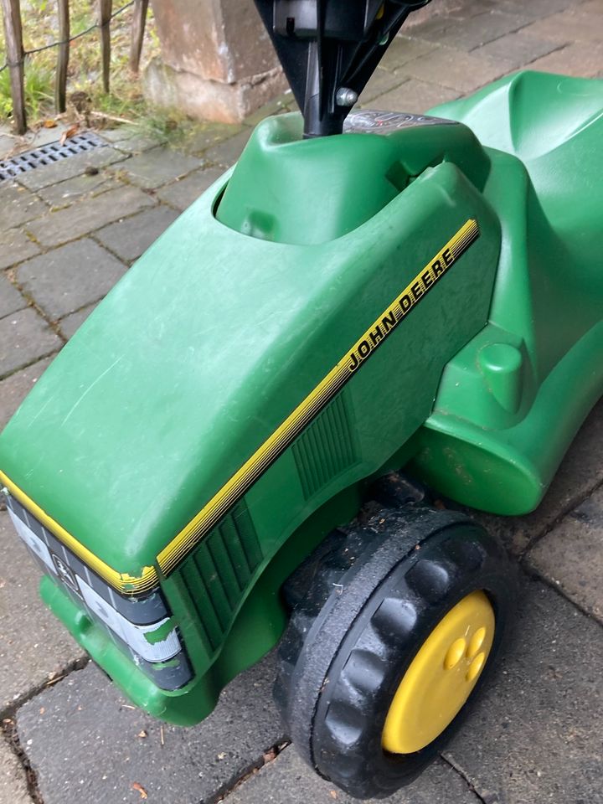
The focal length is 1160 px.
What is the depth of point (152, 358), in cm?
63.8
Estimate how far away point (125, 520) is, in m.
0.588
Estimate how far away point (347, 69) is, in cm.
65.7
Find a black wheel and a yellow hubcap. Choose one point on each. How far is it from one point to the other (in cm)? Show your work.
Black wheel: at (393, 646), depth ≈ 60.8 cm
Yellow hubcap: at (440, 677), depth ≈ 64.8 cm
Offset across the image ≈ 3.9 cm
Depth offset = 64.8 - 60.8 = 4.0 cm
Straight-line distance = √(offset across the image² + depth offset²) = √(3.9² + 4.0²) = 5.6 cm
